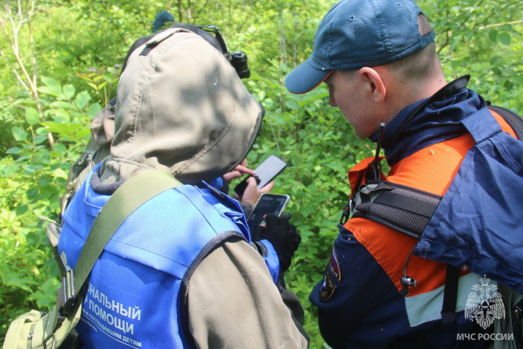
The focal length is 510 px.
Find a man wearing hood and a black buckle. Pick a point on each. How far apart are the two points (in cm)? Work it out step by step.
Man wearing hood: pixel (182, 224), depth ≈ 84.2 cm
Black buckle: pixel (65, 294), depth ≈ 89.3 cm
Difference in the image plane ≈ 24.5 cm
Depth difference = 89.3 − 84.2 = 5.1 cm
Total distance = √(difference in the image plane² + depth difference²) = √(24.5² + 5.1²) = 25.0 cm
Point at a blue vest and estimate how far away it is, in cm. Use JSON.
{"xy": [148, 263], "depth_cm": 82.0}
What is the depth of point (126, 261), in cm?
84.3
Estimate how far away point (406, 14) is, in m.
1.056
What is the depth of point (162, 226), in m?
0.840
